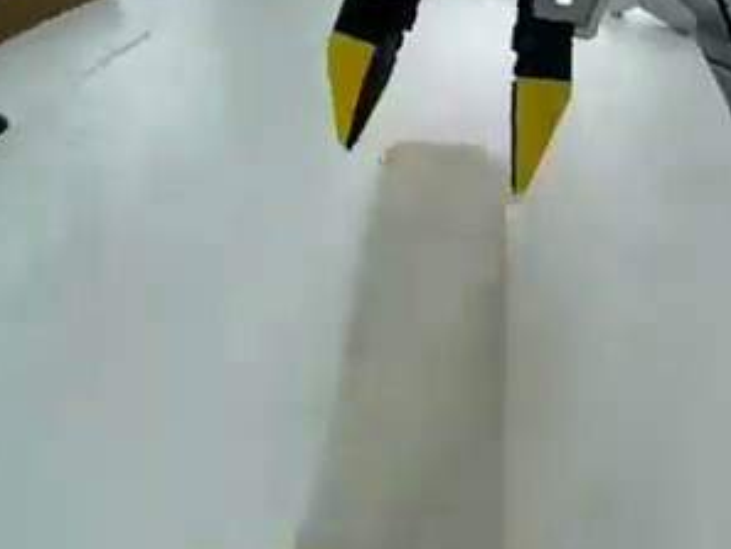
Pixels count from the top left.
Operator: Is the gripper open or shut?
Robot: open
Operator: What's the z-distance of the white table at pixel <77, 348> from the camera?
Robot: 209 mm
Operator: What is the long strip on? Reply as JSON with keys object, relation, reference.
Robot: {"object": "long grey-beige strip", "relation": "on", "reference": "white surface"}
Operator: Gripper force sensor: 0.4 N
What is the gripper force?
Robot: 0.4 N
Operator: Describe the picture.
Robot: A gripper with black and yellow fingertips is above a white surface with a long grey-beige strip on it.
